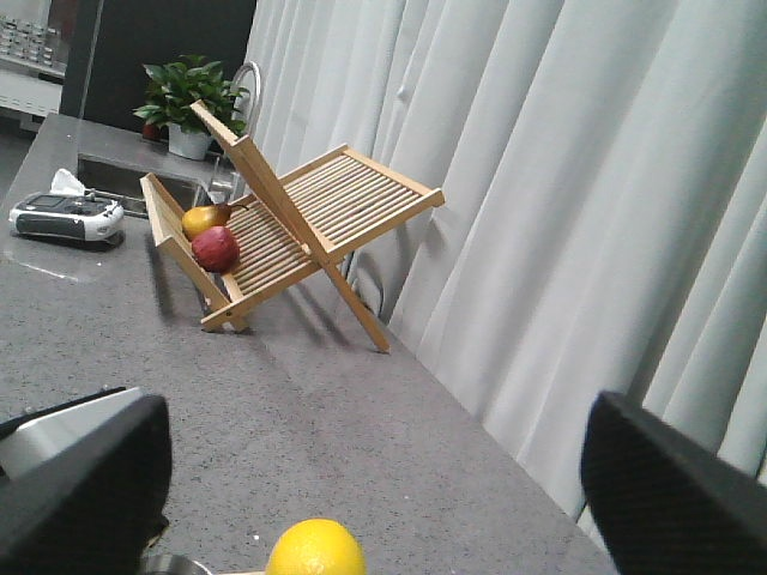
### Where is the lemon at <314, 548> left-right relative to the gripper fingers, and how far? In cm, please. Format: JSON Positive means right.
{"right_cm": -4.4}

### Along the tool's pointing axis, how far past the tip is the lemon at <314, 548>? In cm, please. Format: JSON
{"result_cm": 19.3}

